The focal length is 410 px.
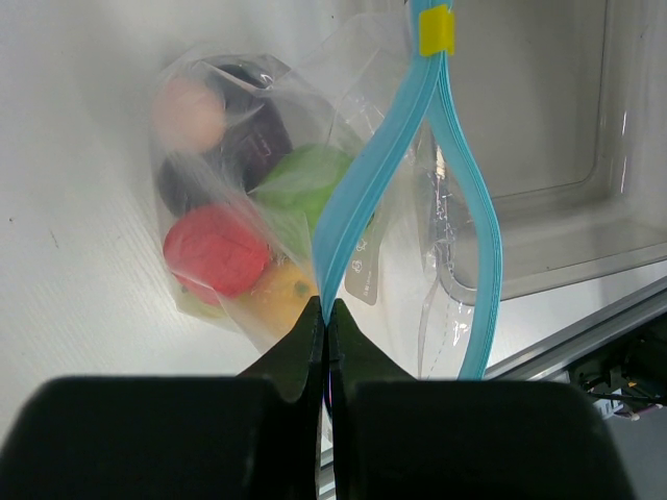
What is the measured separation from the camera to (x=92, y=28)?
293mm

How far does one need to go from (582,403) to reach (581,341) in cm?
57.0

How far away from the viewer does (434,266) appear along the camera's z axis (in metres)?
0.41

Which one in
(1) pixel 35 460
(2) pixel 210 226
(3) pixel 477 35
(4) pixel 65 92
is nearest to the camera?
(1) pixel 35 460

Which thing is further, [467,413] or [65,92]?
[65,92]

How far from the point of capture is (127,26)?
29.8 cm

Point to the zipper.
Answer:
[348, 203]

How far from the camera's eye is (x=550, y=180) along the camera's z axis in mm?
430

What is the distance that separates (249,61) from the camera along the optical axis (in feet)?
1.06

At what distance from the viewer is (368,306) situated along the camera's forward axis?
0.40 m

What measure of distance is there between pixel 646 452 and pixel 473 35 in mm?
637

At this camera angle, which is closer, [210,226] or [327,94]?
[210,226]

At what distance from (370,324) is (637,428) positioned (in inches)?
18.40

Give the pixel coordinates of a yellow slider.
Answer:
(437, 31)

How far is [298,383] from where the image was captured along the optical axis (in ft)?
0.23

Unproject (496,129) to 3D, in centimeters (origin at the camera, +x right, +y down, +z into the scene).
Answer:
(15.9, -12.2, 39.8)

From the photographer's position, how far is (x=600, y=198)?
45.3 centimetres

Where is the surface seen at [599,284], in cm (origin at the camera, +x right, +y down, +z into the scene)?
(32.2, 3.8, 48.9)

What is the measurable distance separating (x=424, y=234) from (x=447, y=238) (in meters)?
0.02
